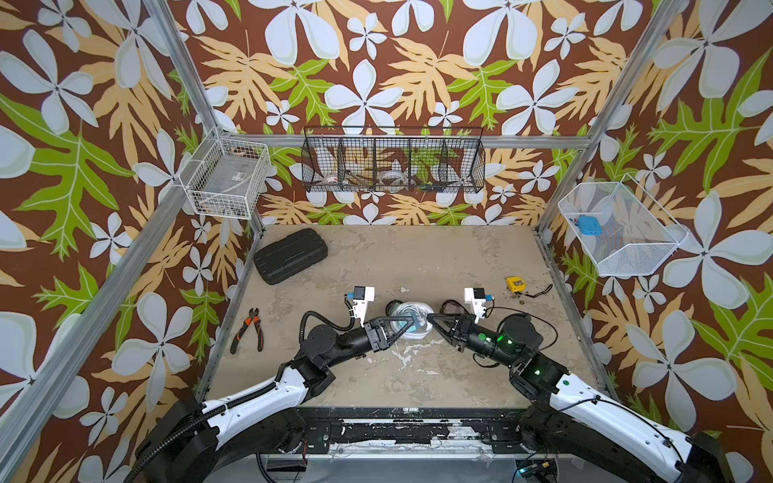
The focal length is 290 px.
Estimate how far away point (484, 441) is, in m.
0.746
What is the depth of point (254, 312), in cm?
97.9
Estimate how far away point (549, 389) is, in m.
0.540
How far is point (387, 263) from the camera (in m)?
1.118
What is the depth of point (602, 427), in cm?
49.4
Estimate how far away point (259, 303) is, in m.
1.021
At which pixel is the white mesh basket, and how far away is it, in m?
(625, 232), 0.831 m
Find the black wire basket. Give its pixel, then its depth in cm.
(437, 160), 99.2 cm
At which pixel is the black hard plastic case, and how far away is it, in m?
(273, 262), 1.043 m
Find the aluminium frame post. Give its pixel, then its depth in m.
(216, 127), 0.904 m
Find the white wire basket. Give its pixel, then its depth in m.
(223, 178), 0.869 m
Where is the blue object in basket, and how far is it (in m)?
(590, 225), 0.870 m
